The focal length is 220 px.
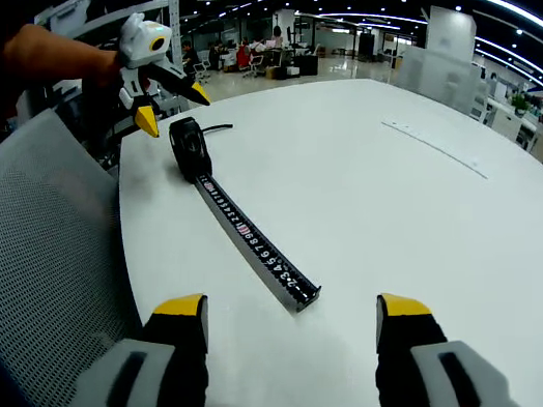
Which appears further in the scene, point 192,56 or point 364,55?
point 364,55

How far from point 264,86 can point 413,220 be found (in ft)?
13.253

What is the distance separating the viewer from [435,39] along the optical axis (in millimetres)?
3398

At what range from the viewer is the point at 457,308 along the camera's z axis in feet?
0.466

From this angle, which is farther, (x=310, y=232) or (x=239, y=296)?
(x=310, y=232)

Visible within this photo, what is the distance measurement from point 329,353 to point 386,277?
0.310ft

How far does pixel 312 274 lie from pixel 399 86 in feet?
3.970

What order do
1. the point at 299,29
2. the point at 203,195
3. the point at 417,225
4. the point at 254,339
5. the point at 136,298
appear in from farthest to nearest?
1. the point at 299,29
2. the point at 203,195
3. the point at 417,225
4. the point at 136,298
5. the point at 254,339

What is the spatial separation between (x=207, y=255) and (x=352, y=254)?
15.1 centimetres

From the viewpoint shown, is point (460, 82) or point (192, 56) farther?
point (192, 56)

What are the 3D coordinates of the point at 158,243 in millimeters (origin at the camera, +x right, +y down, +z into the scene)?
(-136, 49, 234)

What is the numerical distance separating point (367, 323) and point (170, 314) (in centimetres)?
15.7

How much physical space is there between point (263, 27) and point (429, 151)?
264.64 inches

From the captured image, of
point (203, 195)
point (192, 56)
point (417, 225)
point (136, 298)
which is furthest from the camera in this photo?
point (192, 56)

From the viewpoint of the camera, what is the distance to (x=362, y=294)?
177 mm

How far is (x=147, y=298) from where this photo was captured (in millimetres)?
182

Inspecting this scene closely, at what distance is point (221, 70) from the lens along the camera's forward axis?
4910mm

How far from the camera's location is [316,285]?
190mm

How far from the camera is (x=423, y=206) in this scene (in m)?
0.252

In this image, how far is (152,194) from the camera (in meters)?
0.305

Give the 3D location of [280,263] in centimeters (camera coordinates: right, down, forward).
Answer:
(0.7, 5.4, 19.3)

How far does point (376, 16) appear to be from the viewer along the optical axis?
410.0 centimetres

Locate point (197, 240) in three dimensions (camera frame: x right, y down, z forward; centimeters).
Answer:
(-8.5, 4.2, 23.7)
